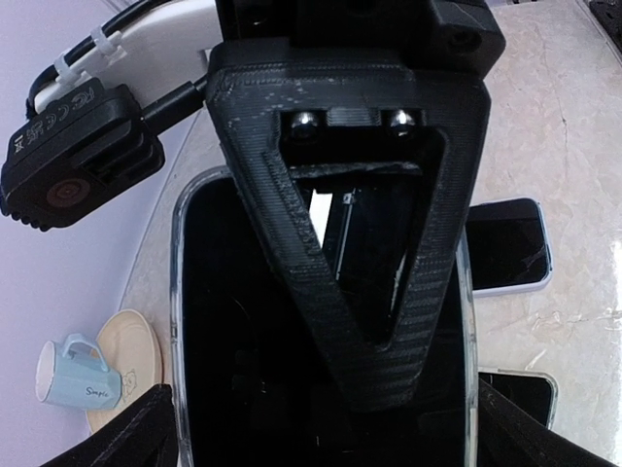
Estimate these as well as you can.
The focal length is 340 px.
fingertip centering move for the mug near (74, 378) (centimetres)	left by 29.3; down by 21.6
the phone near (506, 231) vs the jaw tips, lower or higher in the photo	higher
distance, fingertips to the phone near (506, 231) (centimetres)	21.0
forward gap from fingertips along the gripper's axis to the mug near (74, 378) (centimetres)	15.4
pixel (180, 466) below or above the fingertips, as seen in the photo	below
